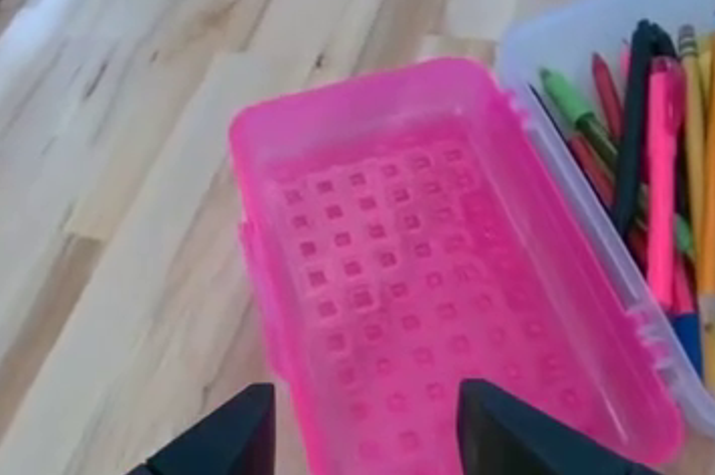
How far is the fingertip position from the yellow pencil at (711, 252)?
approx 22.0 cm

